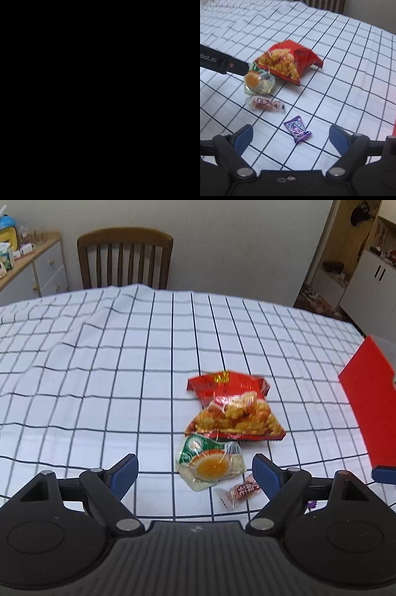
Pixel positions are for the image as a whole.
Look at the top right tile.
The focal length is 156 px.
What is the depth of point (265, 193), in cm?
4.5
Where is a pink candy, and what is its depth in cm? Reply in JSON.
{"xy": [267, 104], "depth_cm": 25.7}
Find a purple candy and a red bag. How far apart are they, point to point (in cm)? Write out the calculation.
Purple candy: at (298, 129), depth ≈ 23.2 cm
Red bag: at (290, 61), depth ≈ 24.6 cm
Gap in the image plane ≈ 10.6 cm
Depth gap = 24.6 - 23.2 = 1.4 cm
Total distance = √(gap in the image plane² + depth gap²) = √(10.6² + 1.4²) = 10.7 cm
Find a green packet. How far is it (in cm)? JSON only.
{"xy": [258, 82], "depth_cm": 26.1}
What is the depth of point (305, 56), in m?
0.27
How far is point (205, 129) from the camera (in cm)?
24.1
